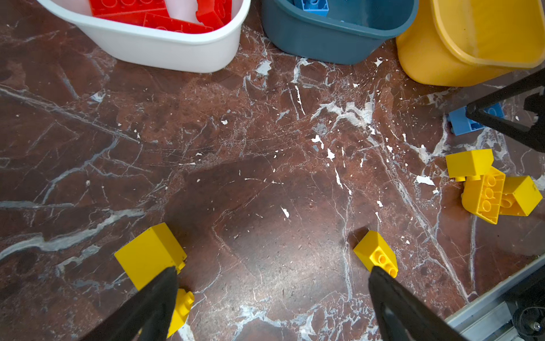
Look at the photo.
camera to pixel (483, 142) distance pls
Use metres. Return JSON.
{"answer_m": 0.275}
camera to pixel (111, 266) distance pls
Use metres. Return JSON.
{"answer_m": 0.176}
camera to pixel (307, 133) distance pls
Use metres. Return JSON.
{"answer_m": 0.227}
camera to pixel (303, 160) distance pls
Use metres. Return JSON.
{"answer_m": 0.222}
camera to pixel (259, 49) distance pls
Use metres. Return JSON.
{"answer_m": 0.227}
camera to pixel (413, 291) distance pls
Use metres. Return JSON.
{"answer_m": 0.229}
